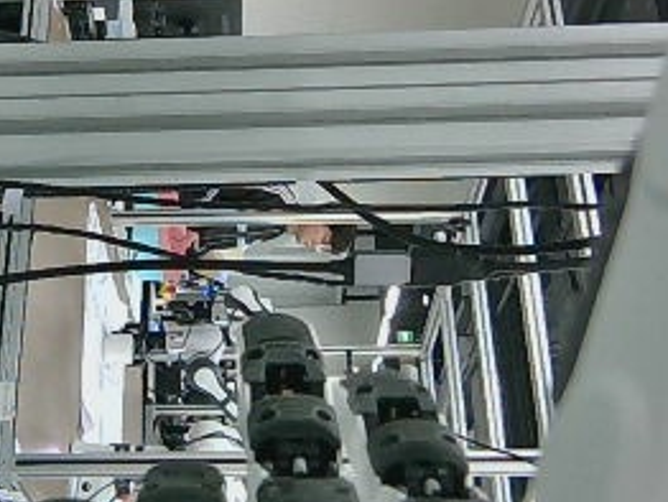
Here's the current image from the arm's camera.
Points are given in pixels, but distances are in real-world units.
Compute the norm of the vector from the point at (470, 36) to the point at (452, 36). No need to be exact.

7mm

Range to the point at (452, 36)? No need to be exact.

488mm

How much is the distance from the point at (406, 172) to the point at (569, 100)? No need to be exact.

70mm

